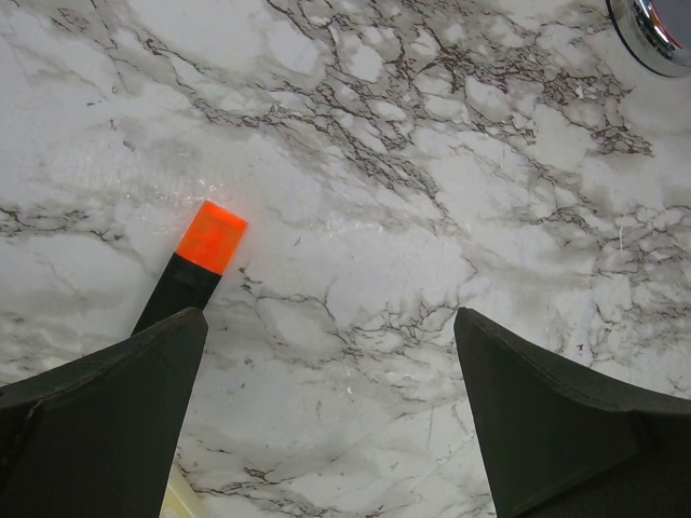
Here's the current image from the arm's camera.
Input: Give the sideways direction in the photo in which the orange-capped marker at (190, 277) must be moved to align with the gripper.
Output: right
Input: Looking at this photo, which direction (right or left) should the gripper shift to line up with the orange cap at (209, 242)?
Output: left
